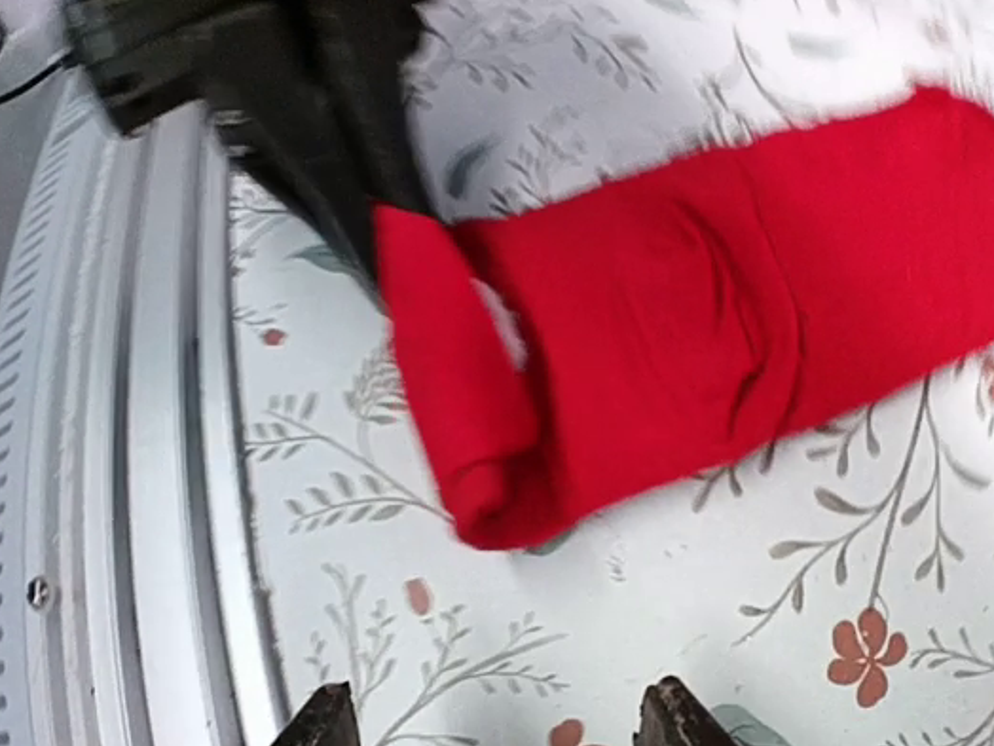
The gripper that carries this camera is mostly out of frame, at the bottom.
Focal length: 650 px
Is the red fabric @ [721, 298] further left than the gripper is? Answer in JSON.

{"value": false}

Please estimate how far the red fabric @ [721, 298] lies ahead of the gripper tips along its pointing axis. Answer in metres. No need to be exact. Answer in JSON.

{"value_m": 0.07}

